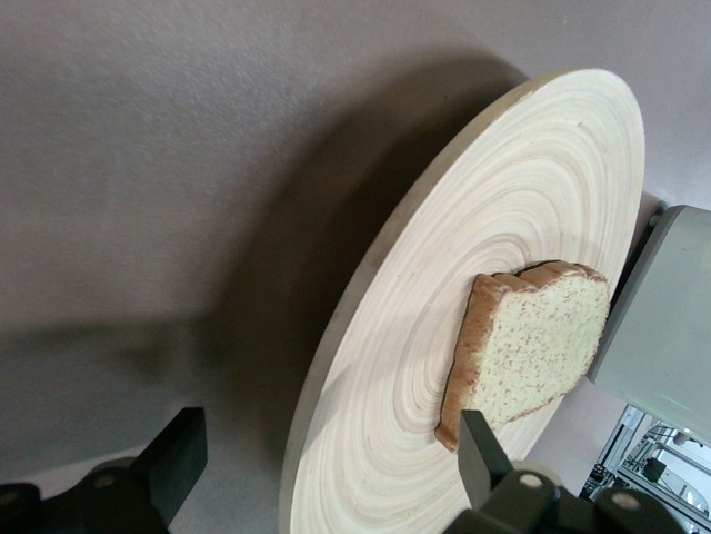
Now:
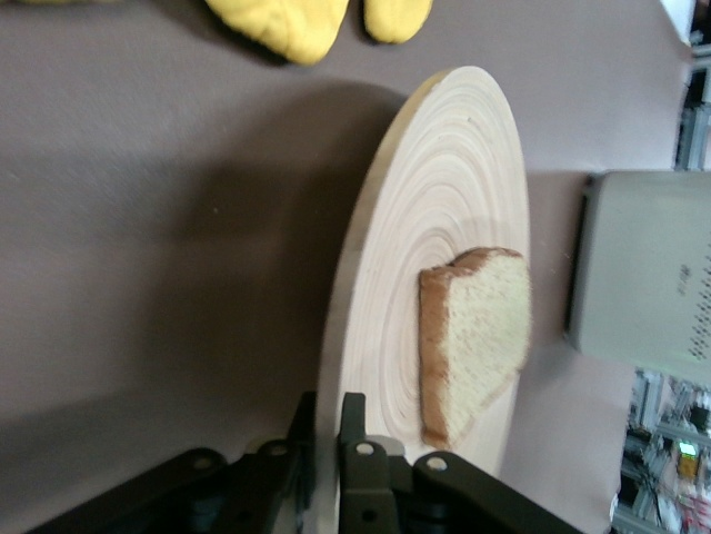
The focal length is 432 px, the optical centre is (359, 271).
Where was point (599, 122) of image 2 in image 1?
[688, 151]
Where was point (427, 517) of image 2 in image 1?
on the gripper
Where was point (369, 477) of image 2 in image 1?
on the gripper
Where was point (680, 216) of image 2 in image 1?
out of view
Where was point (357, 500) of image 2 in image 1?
on the gripper
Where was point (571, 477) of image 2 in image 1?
hidden
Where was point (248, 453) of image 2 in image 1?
on the gripper
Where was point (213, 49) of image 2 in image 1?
out of view
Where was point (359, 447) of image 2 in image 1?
on the gripper
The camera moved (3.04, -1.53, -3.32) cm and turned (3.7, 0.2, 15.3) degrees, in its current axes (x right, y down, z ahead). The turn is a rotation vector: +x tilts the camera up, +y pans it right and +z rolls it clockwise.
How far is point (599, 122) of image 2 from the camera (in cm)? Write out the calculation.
In image 1: (688, 151)
Lens distortion: small
Corrected for the turn = (688, 151) rotated by (-3.7, -0.2, -15.3) degrees = (640, 101)
Disparity in x = 640 − 599 = 41 px
Pixels from centre = 640 − 359 = 281 px
Depth = (focal length × move right − pixels from centre × move ahead) / disparity = (432 × 3.04 − 281 × (-3.32)) / 41 = (1313.28 − (-932.92)) / 41 = 2246.2 / 41 = 54.8 cm
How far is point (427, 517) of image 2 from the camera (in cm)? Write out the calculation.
In image 1: it moves with the camera, so can't triangulate
Depth by eye ≈ 10.8 cm
